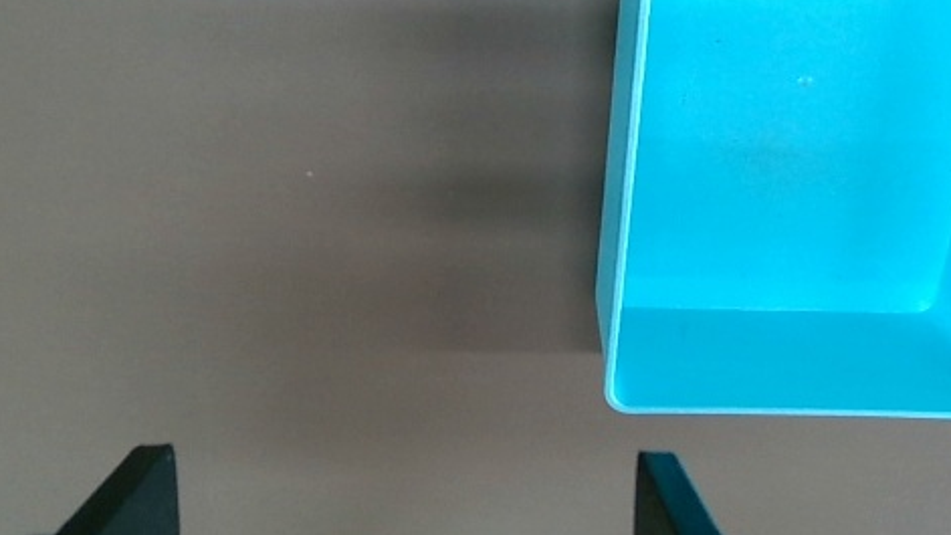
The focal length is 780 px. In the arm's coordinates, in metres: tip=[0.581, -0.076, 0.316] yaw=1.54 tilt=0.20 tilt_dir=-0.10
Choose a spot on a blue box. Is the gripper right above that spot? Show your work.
Blue box: pixel (857, 182)
Spot straight below the gripper: (449, 122)
Offset right in the picture ≈ 0.250 m
Offset up in the picture ≈ -0.038 m
Picture right, in the arm's axes = (cos(yaw), sin(yaw)) = (cos(1.54), sin(1.54)) = (0.031, 1.000)
Picture up, in the arm's axes = (-sin(yaw), cos(yaw)) = (-1.000, 0.031)
Move = offset right × picture right + offset up × picture up = 0.250 × (0.031, 1.000) + (-0.038) × (-1.000, 0.031) = (0.046, 0.249) m
New position = tip + move = (0.581, -0.076) + (0.046, 0.249) = (0.627, 0.173) m
Distance to move = √(0.046² + 0.249²) = 0.253 m
Lined up (within 0.02 m)? 0.253 ≥ 0.02, so no
